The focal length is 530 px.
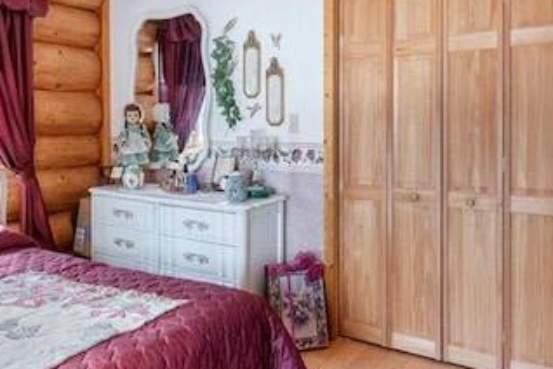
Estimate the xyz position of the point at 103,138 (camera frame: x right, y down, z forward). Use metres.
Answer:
(-1.29, -0.35, 3.87)

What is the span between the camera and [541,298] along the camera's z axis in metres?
2.62

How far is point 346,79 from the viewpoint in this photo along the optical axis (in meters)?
3.00

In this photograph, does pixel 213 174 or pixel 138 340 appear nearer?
pixel 138 340

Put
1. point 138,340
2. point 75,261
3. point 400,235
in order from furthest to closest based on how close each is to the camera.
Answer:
1. point 400,235
2. point 75,261
3. point 138,340

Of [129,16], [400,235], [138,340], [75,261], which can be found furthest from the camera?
[129,16]

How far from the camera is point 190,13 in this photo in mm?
3420

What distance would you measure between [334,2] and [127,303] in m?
1.96

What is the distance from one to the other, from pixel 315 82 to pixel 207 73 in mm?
778

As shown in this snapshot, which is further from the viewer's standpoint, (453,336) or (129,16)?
(129,16)

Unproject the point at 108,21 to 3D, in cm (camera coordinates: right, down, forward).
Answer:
(-125, -121, 377)

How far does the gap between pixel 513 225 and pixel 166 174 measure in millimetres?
2097

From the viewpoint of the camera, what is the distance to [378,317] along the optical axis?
306 cm

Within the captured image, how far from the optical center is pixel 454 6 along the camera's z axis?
2.65 meters

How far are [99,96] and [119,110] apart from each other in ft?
0.70

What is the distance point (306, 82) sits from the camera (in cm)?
308

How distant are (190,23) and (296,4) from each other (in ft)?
2.68

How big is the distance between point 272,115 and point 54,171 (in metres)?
1.55

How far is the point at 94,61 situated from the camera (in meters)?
3.74

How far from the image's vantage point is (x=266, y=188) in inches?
129

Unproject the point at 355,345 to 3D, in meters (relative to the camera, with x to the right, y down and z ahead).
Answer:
(0.43, 0.88, 3.10)

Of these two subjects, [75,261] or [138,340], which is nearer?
[138,340]

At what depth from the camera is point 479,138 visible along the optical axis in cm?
268
